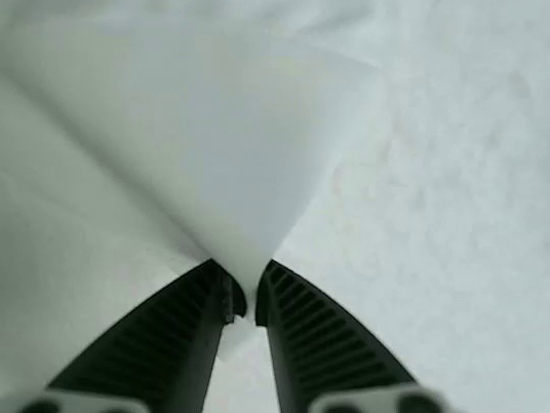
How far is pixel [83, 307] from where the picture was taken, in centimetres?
17.9

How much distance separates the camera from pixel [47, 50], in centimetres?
13.4

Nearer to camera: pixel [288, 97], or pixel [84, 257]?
pixel [288, 97]

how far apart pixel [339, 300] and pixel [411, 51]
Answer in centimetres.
9.1

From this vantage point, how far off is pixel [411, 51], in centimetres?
14.0

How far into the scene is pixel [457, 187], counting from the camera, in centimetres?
15.6

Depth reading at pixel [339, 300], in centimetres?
17.5

